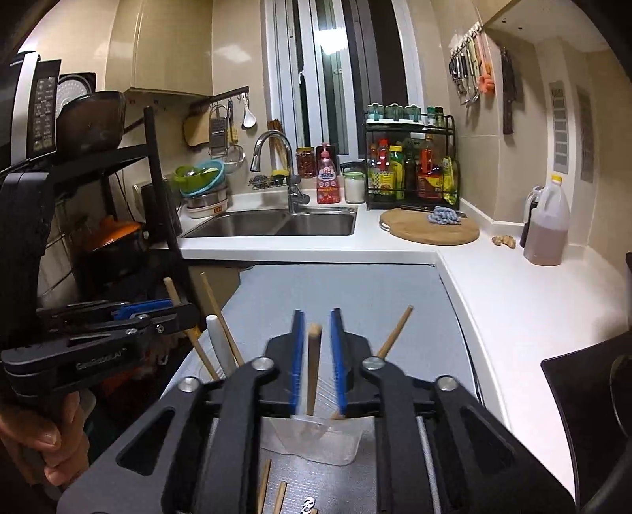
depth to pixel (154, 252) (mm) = 739
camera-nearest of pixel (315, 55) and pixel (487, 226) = pixel (487, 226)
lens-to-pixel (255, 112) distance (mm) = 1026
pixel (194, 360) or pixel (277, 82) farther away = pixel (277, 82)
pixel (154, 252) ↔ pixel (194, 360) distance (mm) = 553
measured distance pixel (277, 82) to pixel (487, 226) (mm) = 1185
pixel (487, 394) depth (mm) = 226
